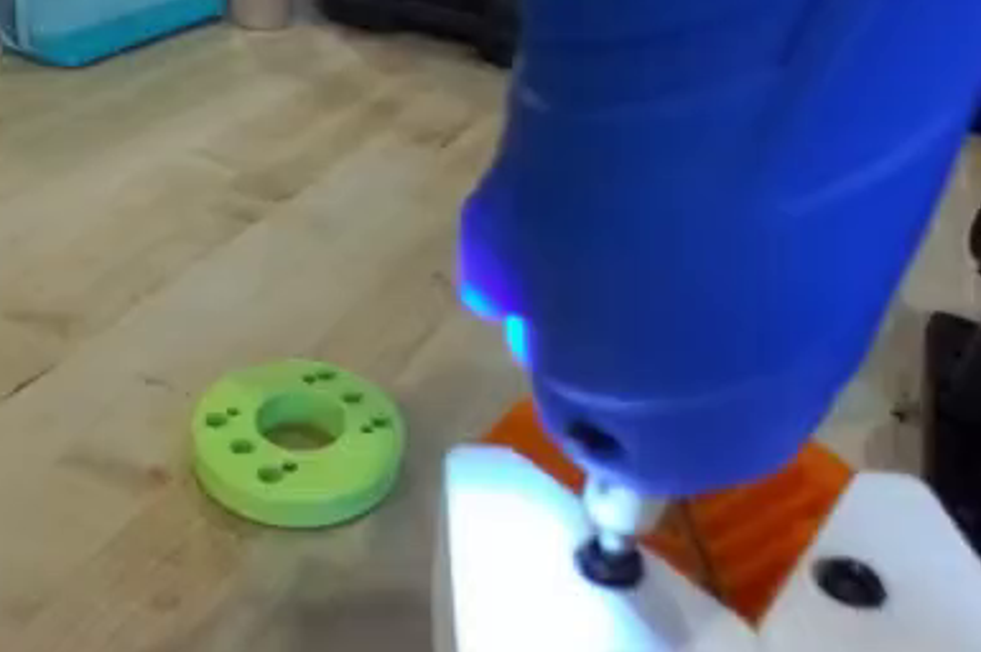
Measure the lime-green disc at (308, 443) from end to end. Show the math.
Physical size ≈ 8.8 cm
Opposite edges: (194, 443), (403, 443)
Size in pixels = 403 - 194 = 209 px
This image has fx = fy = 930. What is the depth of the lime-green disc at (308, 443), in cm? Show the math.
Distance from the camera = focal length · physical size / size in pixels = 930 · 8.8 / 209 = 39.2 cm
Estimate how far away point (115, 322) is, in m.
0.475
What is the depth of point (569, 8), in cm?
10.6
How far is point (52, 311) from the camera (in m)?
0.476
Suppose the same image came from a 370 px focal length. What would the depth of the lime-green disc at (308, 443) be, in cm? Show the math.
Distance from the camera = focal length · physical size / size in pixels = 370 · 8.8 / 209 = 15.6 cm
